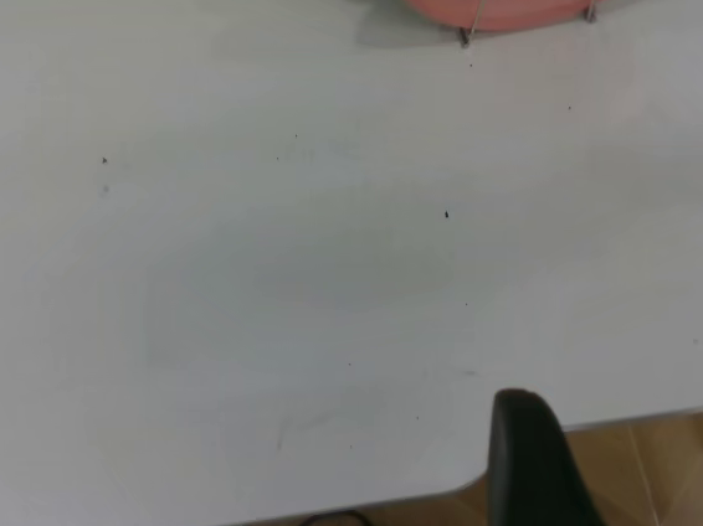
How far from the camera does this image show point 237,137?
0.482 m

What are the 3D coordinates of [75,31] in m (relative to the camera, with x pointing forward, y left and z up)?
(0.517, 0.186, 0.156)

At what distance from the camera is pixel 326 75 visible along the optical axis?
19.52 inches

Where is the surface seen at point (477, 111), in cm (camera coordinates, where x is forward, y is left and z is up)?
(48.0, -7.9, 9.6)

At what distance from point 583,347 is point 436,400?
86mm

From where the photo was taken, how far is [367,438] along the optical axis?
1.341 feet

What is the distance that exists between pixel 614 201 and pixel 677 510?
83.5cm

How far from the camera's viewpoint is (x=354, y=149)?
47.5 cm

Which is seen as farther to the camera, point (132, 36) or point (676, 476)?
point (676, 476)

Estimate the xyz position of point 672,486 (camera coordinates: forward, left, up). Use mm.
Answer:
(1124, -469, -328)

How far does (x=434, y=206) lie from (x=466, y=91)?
3.31 inches

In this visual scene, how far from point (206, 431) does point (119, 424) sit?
0.159 ft

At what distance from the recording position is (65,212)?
0.467 meters

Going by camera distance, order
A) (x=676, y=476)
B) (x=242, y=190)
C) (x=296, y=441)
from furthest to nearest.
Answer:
(x=676, y=476) > (x=242, y=190) > (x=296, y=441)

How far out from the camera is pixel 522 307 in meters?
0.431

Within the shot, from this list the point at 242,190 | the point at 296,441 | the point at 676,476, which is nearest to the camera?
the point at 296,441

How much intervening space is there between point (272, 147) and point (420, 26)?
0.130m

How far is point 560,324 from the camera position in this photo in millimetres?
427

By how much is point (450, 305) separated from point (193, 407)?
6.09 inches

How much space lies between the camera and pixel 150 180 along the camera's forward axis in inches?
18.61

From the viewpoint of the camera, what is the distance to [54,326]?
1.444ft

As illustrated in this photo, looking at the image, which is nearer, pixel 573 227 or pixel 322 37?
pixel 573 227
